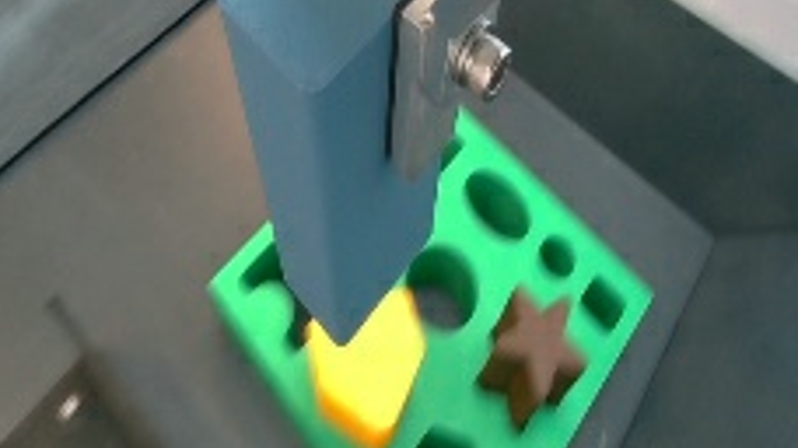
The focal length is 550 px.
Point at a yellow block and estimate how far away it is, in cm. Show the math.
Pixel: (365, 386)
Edges: (317, 391), (418, 362)
Size in pixels = √((418 − 317)² + (391 − 362)²) = 105 px
Physical size ≈ 6.0 cm
Distance = focal length × physical size / size in pixels = 550 × 6.0 / 105 = 31.4 cm
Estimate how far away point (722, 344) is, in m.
0.398
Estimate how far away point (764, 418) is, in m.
0.346
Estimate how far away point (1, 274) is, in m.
0.446
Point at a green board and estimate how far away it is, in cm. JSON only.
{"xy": [481, 243], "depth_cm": 41.0}
